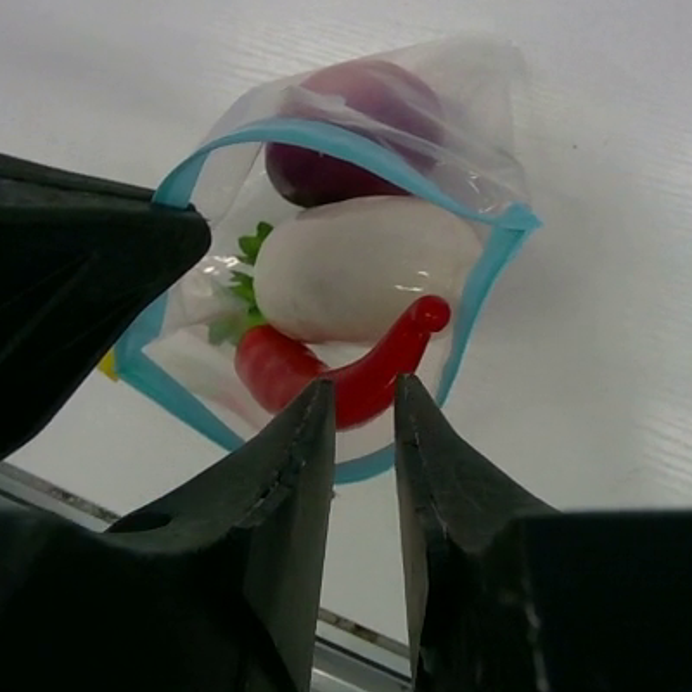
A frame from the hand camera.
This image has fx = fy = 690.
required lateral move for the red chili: left
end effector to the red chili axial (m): 0.060
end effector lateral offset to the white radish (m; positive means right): +0.011
